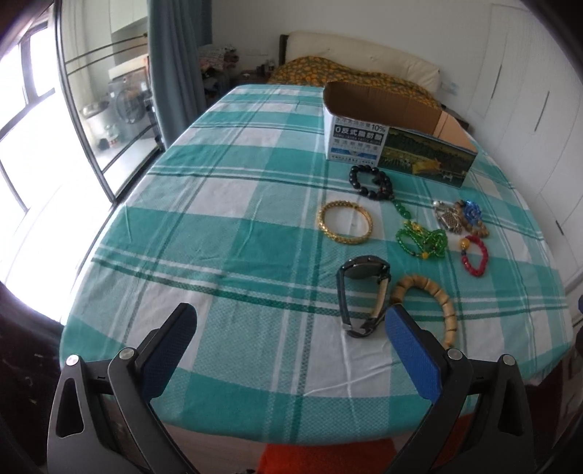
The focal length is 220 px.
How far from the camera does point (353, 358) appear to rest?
0.169 m

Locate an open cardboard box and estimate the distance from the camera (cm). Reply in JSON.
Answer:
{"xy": [397, 142], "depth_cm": 29.4}

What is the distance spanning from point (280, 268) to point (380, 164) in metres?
0.248

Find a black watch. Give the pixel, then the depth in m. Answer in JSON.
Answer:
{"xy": [359, 292], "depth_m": 0.208}

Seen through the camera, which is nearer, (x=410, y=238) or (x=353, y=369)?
(x=353, y=369)

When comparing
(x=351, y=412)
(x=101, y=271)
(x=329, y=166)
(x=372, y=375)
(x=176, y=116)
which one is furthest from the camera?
(x=176, y=116)

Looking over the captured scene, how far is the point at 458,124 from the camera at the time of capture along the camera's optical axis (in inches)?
12.89

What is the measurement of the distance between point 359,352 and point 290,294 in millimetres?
84

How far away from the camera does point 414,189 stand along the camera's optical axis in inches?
12.38

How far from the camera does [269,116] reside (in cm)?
45.4

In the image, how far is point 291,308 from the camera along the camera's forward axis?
19.6cm

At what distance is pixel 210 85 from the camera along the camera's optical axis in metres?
1.657

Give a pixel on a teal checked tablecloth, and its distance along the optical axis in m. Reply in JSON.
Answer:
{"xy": [233, 233], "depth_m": 0.246}

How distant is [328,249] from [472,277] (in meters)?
0.200

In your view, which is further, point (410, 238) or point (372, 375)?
point (410, 238)

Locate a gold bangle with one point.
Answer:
(344, 223)

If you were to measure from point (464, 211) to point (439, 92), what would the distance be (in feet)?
8.933

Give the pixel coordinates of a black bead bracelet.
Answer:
(370, 181)

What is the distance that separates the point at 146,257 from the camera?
0.719 ft

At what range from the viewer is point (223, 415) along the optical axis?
0.134 m

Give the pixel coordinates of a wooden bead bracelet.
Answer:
(436,293)

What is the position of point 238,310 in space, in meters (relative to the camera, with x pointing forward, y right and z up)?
(0.193, -0.046, -0.062)

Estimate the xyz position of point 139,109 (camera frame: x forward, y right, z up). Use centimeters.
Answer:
(154.5, -145.7, 127.8)
